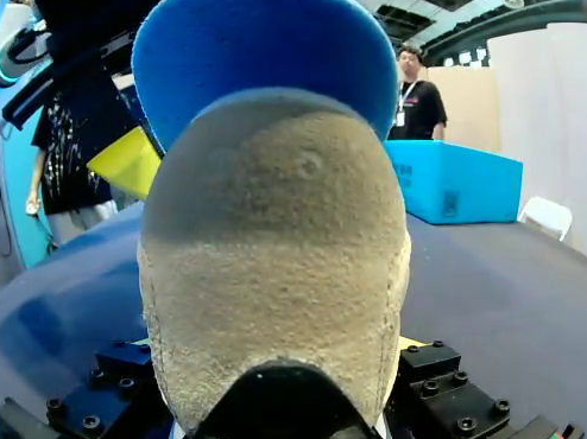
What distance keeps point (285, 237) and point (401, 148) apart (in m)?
0.49

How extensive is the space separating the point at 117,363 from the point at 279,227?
0.236 feet

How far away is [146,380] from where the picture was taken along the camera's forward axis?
0.187ft

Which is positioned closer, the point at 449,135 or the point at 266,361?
the point at 266,361

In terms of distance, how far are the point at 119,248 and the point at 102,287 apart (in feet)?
0.39

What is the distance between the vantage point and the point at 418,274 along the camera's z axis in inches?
8.74

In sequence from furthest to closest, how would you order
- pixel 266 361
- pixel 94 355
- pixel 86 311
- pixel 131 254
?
pixel 131 254 → pixel 86 311 → pixel 94 355 → pixel 266 361

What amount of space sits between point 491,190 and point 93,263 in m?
0.67

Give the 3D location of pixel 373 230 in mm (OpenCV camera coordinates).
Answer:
(19, 2, 58)

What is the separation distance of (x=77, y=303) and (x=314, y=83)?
0.25 m

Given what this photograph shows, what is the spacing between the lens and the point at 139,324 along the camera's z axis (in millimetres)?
146

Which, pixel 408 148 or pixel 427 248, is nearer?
pixel 427 248

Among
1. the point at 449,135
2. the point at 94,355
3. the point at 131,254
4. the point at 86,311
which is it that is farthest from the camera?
the point at 449,135

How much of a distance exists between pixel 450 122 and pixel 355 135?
2.65m

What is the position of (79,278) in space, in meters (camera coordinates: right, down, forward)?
(-0.241, 0.061, 0.199)

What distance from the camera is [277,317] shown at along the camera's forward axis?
0.05 metres

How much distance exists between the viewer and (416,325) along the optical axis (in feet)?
0.49

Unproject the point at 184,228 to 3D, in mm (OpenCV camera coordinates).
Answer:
(-25, 2, 53)

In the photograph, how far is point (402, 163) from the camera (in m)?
0.47

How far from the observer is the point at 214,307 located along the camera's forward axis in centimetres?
5.1

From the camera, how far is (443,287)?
19.5 centimetres

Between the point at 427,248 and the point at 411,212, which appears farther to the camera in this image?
the point at 411,212

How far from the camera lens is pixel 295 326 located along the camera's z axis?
0.05 metres
